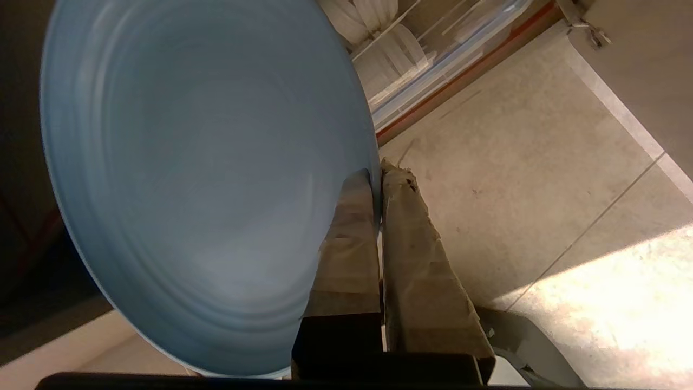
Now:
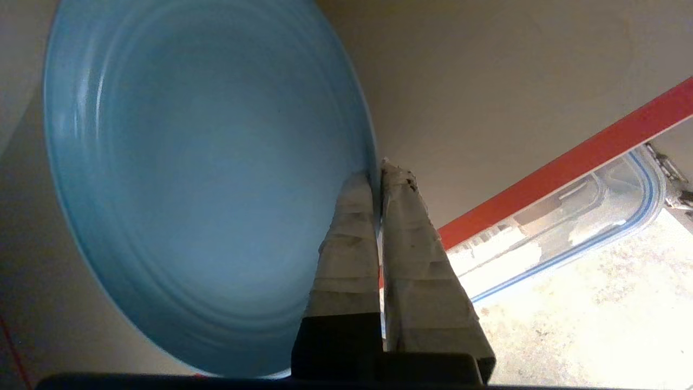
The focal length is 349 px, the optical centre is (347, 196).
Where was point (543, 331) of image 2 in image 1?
[478, 190]
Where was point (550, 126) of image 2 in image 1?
out of view
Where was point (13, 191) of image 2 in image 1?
out of view
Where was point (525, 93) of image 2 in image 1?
out of view
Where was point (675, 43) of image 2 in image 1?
out of view
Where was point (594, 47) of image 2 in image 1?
out of view
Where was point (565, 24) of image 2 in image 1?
out of view
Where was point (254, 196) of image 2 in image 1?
out of view
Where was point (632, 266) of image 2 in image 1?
[554, 121]
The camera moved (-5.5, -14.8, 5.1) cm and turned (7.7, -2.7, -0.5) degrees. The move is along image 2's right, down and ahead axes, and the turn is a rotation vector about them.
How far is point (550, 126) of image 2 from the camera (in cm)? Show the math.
Match in image 1: out of view, so can't triangulate
Depth ~ 11.7 cm
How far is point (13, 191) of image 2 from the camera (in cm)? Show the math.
Match in image 1: out of view, so can't triangulate
Depth ~ 33.3 cm
